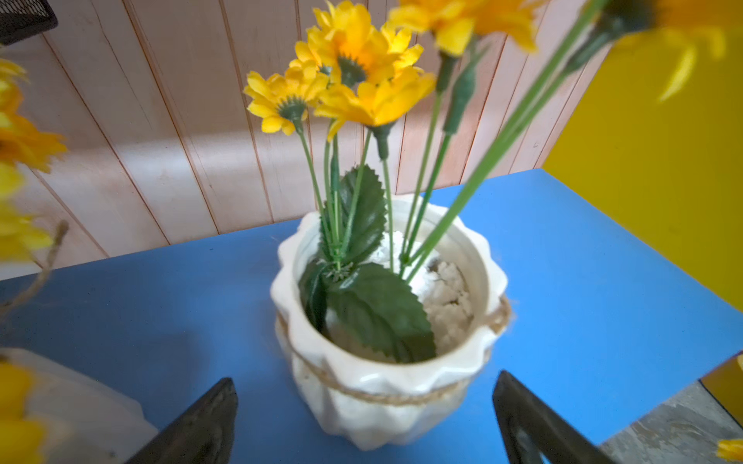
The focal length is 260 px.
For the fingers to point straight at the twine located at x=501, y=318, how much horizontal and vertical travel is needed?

You'd go 1.9 inches to the right and 0.9 inches up.

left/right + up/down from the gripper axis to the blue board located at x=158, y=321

The sideways and vertical offset from the gripper's axis to the blue board located at x=158, y=321 is 4.7 inches to the left and 0.8 inches down.

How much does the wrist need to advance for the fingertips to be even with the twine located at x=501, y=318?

That'd be 0.3 inches.

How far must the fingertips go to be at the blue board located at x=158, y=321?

That's about 5.2 inches.

